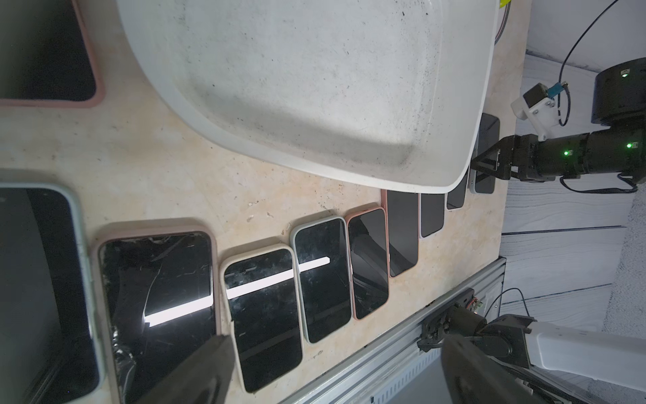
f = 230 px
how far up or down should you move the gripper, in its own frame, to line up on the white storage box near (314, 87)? It's 9.1 centimetres up in the gripper's frame.
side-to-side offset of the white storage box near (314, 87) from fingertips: 1.6 centimetres left or so.
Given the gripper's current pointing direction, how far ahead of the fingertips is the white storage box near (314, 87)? Roughly 20.2 centimetres ahead of the tips.
